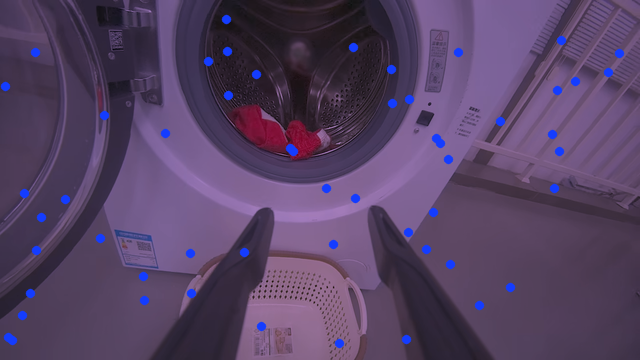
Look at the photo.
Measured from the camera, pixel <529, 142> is 1393 millimeters away.
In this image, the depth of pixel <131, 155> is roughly 371 millimeters.
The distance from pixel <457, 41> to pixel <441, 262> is 724 millimeters.
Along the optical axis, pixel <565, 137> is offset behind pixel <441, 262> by 511 millimeters.
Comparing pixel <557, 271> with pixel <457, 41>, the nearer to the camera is pixel <457, 41>.
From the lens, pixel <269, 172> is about 433 millimeters away.
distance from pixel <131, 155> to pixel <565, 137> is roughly 1988 millimeters
